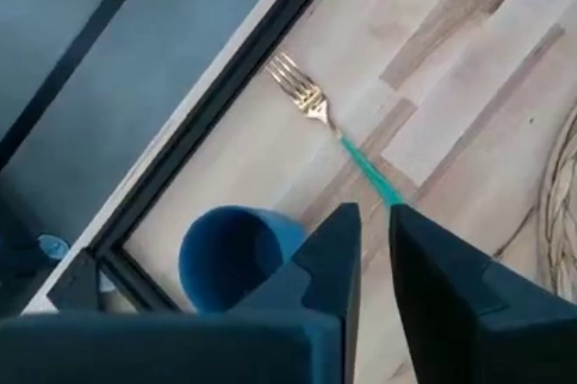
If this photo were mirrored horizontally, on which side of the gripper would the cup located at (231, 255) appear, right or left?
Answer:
right
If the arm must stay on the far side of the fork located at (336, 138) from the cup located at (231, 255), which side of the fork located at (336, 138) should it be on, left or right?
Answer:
right
